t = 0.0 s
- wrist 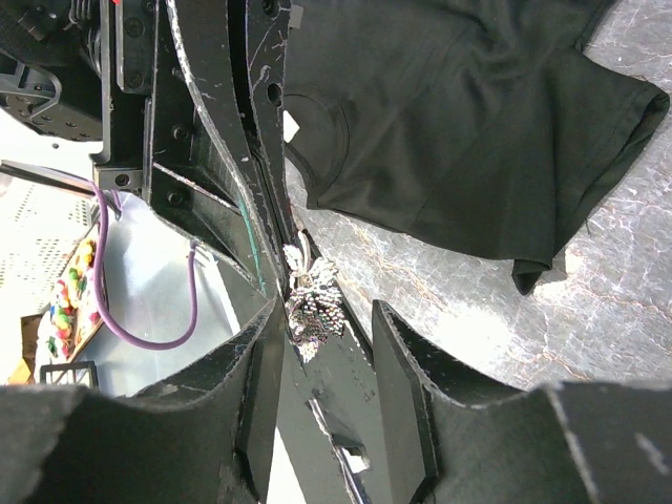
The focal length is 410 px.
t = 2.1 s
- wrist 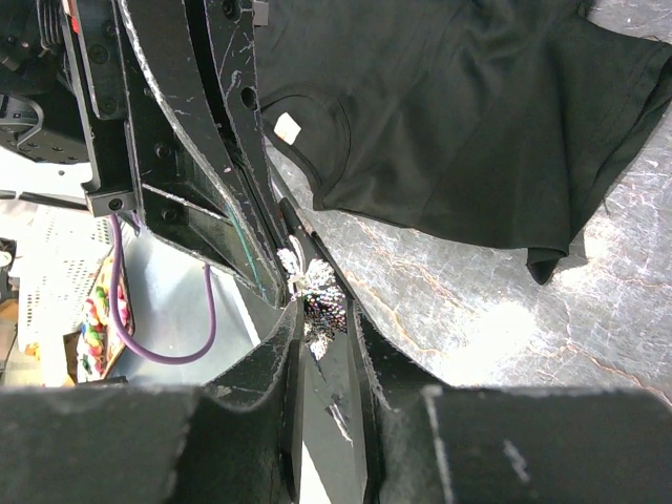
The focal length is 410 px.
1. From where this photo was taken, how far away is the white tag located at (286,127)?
45.2 centimeters
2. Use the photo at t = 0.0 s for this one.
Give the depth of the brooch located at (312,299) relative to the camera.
14.7 centimeters
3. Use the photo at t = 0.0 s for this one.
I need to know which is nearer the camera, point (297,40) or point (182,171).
Point (182,171)
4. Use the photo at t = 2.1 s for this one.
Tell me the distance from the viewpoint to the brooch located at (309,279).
14.3 centimeters
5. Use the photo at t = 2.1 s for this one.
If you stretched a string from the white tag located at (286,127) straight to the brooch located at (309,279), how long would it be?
34.5 centimeters
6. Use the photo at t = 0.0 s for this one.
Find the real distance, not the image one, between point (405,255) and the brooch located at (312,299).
19.0 centimeters
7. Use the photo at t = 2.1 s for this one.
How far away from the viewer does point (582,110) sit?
23.7 centimeters
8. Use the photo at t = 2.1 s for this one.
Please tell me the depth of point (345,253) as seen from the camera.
36.4 centimeters
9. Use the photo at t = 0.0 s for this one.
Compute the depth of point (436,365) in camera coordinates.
8.8 centimeters
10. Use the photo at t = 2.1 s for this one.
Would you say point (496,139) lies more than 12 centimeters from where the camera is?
Yes
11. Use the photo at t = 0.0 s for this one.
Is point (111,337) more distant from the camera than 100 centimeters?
No
